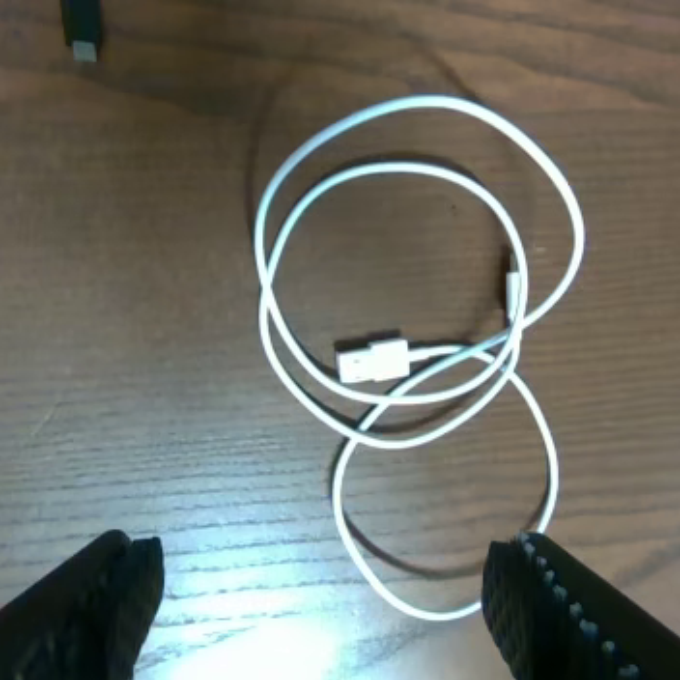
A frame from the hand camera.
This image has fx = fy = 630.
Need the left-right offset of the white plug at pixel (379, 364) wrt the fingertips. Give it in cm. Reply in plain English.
Lining my fingers up with the white plug at pixel (379, 364) takes a sideways move of 2.0 centimeters to the right.

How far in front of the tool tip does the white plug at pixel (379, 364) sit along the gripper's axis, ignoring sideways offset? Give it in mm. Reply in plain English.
Looking down the gripper's axis, the fingertips are behind the white plug at pixel (379, 364) by 131 millimeters.

